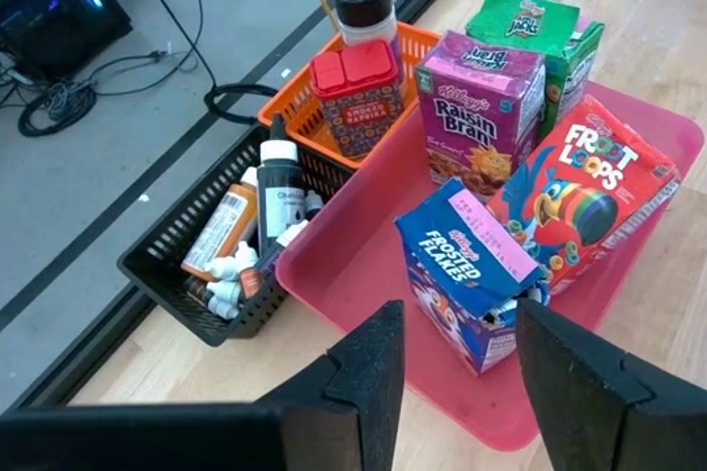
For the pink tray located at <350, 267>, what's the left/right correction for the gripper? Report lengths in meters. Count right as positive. -0.065
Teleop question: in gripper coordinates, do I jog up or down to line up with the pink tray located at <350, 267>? down
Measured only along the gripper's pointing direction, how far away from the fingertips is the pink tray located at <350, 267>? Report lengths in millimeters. 211
